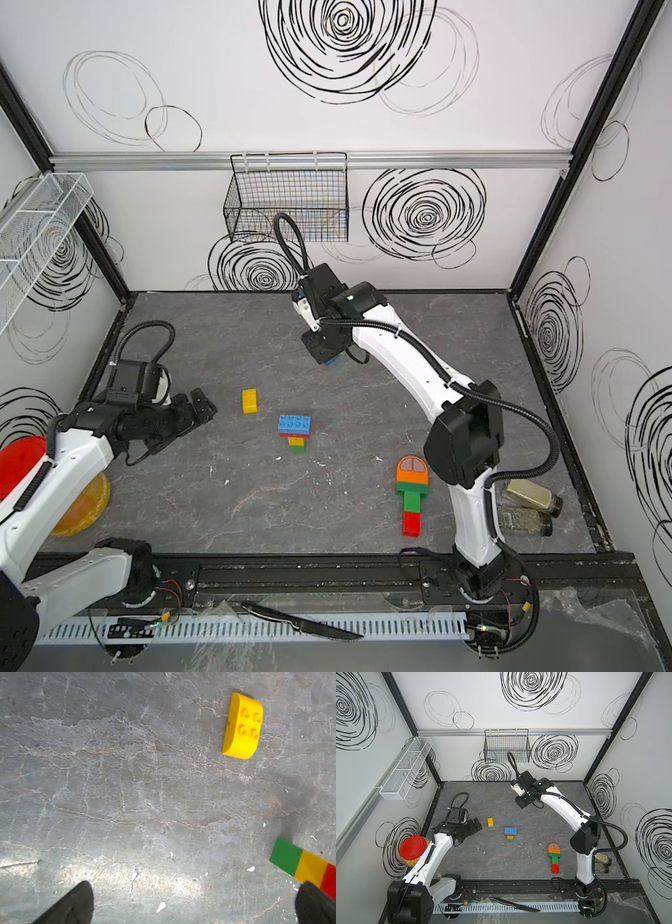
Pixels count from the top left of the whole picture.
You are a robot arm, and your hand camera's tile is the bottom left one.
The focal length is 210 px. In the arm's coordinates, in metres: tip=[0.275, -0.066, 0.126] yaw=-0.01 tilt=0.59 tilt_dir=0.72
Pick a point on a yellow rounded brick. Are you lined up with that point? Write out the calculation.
Yellow rounded brick: pixel (243, 725)
Where the gripper would land: (140, 815)
Gap right in the image ~ 0.100 m
Gap up in the image ~ 0.079 m
Image right, in the arm's axes = (cos(yaw), sin(yaw)) = (cos(-0.01), sin(-0.01)) = (1.000, -0.010)
Image up, in the arm's axes = (-sin(yaw), cos(yaw)) = (0.010, 1.000)
Move = gap right * image right + gap up * image up = 0.100 * (1.000, -0.010) + 0.079 * (0.010, 1.000) = (0.101, 0.078) m
Goal = tip + move = (0.275, -0.066) + (0.101, 0.078) = (0.376, 0.012) m
Length of the move = sqrt(0.101**2 + 0.078**2) = 0.128 m
Lined up (within 0.02 m)? 0.128 >= 0.02, so no
